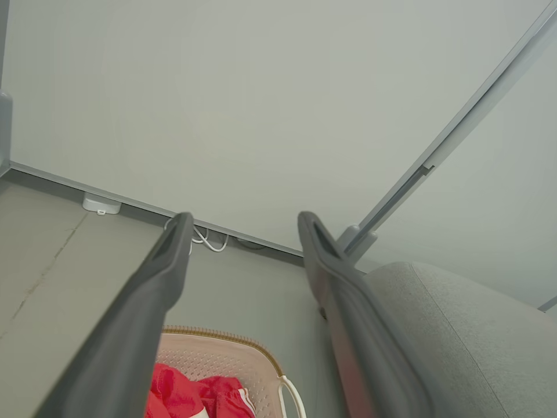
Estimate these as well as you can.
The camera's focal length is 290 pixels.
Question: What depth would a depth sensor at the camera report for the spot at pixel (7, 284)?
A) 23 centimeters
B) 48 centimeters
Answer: B

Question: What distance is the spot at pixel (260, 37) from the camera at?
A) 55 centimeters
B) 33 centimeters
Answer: A

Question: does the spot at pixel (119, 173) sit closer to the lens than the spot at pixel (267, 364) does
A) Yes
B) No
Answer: B

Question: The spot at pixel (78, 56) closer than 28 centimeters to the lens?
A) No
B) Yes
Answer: A

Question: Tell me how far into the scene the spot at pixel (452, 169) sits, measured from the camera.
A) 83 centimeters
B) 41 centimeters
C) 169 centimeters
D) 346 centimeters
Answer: A

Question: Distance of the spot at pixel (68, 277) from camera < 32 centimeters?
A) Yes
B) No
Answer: B

